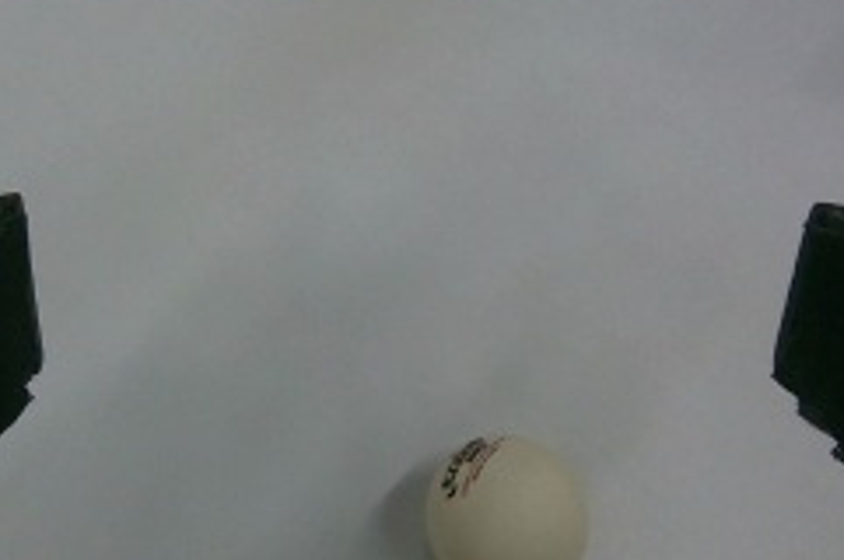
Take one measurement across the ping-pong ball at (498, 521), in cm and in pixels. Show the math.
Actual size ≈ 3.8 cm
Edge pixels: (429, 521), (586, 521)
Size in the image = 586 − 429 = 157 px
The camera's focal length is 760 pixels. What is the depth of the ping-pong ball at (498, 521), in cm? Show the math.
Distance = focal length × actual size ÷ size in the image = 760 × 3.8 ÷ 157 = 18.4 cm
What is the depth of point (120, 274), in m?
0.259
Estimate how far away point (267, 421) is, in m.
0.228
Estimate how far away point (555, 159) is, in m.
0.283
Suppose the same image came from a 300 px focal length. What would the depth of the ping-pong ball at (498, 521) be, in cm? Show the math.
Distance = focal length × actual size ÷ size in the image = 300 × 3.8 ÷ 157 = 7.3 cm
